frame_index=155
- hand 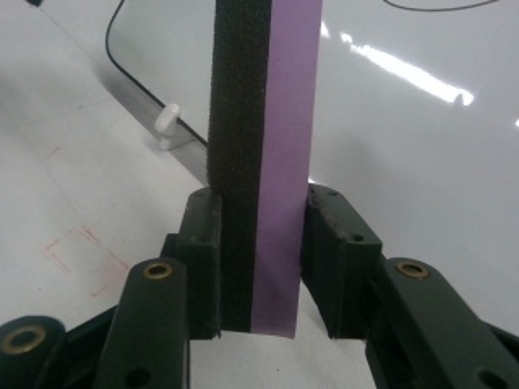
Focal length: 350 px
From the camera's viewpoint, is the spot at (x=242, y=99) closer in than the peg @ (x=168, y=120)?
Yes.
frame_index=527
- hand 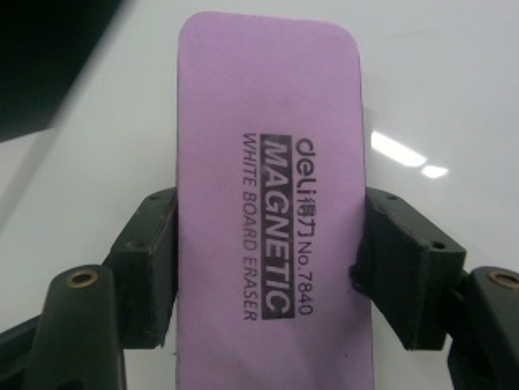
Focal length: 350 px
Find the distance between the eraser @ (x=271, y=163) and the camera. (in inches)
3.5
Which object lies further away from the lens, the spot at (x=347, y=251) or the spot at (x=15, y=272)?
spot at (x=15, y=272)
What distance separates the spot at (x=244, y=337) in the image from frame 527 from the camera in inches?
3.3
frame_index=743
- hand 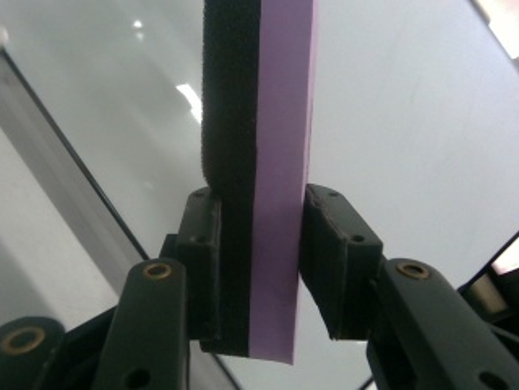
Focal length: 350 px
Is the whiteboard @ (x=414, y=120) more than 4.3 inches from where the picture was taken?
Yes.
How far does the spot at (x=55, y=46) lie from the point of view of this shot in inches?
7.5
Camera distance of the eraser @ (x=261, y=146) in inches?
3.6
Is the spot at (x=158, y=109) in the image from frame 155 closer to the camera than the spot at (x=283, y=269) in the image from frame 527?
No.
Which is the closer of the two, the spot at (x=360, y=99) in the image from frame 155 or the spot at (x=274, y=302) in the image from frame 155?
spot at (x=274, y=302) in the image from frame 155
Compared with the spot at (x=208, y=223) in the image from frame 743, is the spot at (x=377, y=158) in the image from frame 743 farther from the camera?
Yes.
